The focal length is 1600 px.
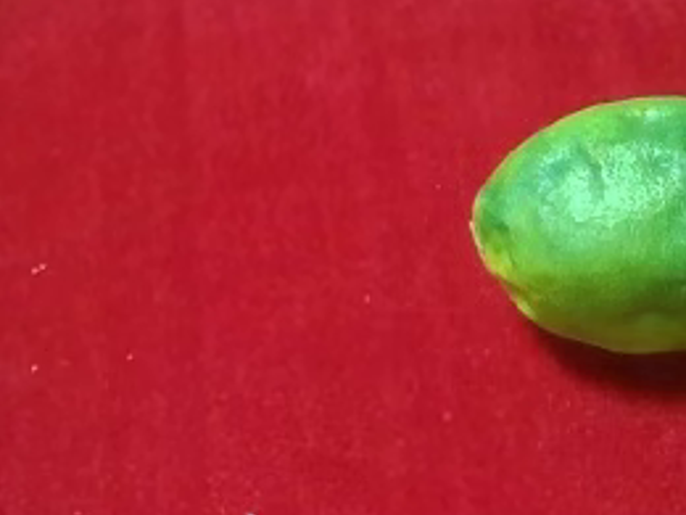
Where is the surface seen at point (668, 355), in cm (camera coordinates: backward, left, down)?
(-42.9, -8.8, 2.6)

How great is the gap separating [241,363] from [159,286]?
0.039 metres

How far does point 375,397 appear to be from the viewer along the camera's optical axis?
0.433 meters

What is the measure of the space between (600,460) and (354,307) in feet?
0.279

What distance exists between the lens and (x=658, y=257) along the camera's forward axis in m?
0.381

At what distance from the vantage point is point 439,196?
476 mm

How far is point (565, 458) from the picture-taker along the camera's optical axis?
413 mm

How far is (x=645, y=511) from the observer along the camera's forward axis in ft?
1.314

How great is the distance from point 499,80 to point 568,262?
0.415 ft

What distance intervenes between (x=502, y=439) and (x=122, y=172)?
0.154 metres

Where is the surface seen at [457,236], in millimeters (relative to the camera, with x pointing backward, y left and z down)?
(-465, -33, -6)

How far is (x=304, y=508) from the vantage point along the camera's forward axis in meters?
0.414

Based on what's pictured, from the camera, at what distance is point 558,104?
0.492 m

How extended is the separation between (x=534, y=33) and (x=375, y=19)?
0.171 feet

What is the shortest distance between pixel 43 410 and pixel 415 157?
5.29 inches

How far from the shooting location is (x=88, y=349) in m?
0.456

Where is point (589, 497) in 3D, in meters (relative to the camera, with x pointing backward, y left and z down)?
(-0.405, -0.063, 0.061)

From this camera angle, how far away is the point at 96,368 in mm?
452
